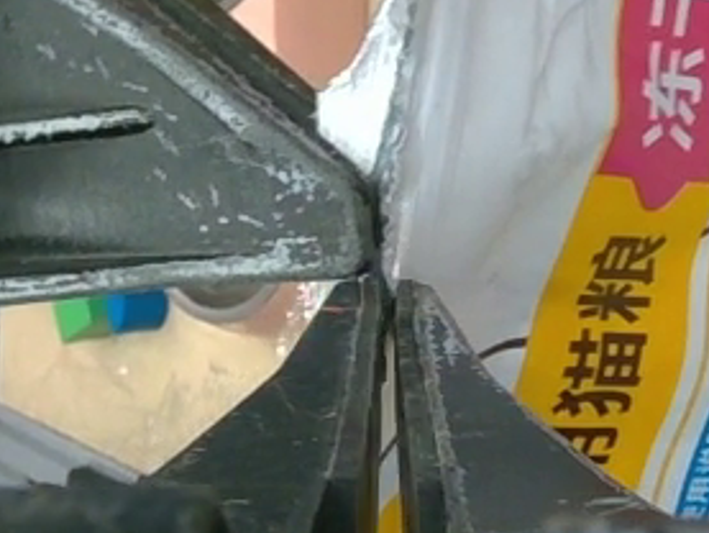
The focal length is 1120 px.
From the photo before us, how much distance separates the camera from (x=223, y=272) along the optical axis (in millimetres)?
149

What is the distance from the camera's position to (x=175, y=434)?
682 millimetres

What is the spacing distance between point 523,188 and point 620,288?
0.116 feet

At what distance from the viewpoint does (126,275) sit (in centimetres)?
15.4

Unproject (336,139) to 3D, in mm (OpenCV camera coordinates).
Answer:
(-2, -17, 148)

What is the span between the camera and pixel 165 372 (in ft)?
2.249

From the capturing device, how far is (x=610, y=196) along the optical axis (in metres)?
0.175

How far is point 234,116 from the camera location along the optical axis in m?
0.146

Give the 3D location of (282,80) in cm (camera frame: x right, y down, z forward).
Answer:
(-1.0, -2.5, 15.1)

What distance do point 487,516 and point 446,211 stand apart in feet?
0.254

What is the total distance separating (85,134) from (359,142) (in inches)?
1.55

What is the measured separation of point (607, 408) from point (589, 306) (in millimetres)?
20

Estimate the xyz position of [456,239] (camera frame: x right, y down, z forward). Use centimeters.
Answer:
(1.4, -0.4, 15.4)

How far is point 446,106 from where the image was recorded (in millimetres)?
144

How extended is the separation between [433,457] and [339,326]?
0.122ft

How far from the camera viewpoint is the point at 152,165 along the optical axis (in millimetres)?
154

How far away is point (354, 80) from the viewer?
14.6 centimetres
